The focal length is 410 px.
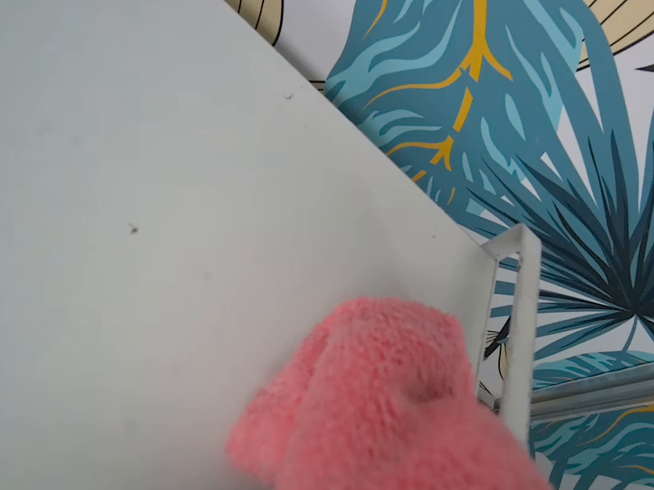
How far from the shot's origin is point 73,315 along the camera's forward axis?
0.102 meters

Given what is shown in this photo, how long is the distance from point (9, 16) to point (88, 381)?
0.311 ft

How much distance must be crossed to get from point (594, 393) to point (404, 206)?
55.1 cm

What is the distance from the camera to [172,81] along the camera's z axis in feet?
0.458

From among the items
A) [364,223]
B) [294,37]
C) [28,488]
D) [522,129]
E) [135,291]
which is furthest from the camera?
[294,37]

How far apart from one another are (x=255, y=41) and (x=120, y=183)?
7.8 cm

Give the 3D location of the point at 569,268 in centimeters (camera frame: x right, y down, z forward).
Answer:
(28.5, 2.6, 44.1)

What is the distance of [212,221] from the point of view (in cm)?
12.8

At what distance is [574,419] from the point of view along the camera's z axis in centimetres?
56.0

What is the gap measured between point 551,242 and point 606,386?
254 mm

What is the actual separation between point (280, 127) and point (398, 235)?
0.059 metres

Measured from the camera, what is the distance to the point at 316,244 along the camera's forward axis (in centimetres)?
14.2

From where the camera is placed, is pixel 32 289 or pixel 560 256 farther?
pixel 560 256

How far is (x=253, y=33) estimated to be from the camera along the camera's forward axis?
165mm

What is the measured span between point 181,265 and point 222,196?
0.081ft

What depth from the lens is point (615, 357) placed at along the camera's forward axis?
49.9 centimetres

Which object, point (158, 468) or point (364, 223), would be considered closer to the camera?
point (158, 468)

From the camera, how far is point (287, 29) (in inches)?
15.51

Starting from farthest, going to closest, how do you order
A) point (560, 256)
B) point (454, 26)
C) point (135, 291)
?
point (560, 256) → point (454, 26) → point (135, 291)

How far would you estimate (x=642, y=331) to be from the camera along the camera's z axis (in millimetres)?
457

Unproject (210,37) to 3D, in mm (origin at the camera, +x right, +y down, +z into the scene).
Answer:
(-40, -70, 155)

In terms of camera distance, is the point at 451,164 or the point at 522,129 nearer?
the point at 522,129

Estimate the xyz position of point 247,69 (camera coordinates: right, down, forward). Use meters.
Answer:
(-0.028, -0.061, 0.157)
